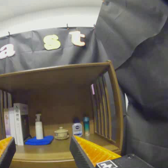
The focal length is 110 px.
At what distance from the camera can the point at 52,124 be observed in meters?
0.822

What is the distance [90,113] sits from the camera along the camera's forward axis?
0.913 meters

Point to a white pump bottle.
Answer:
[39, 126]

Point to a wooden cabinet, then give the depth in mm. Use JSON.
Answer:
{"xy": [48, 112], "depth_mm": 850}

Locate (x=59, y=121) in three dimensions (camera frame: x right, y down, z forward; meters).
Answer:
(-0.189, 0.347, 0.847)

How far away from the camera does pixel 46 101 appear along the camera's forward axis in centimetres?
87.1

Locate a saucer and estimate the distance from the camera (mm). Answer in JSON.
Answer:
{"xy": [61, 138], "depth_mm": 705}

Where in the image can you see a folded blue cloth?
(40,142)

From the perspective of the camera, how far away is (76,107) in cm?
90.8

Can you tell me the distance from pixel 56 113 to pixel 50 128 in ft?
0.492

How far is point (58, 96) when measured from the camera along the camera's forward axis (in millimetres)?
903

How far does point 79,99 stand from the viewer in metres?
0.931

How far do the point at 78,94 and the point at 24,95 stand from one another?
45.1 cm

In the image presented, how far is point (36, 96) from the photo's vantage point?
855mm

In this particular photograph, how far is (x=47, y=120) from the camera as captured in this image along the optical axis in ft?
2.714

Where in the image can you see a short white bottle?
[76,128]

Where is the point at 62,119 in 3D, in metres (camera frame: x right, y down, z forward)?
(-0.165, 0.334, 0.856)

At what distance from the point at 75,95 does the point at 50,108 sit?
23.5 centimetres
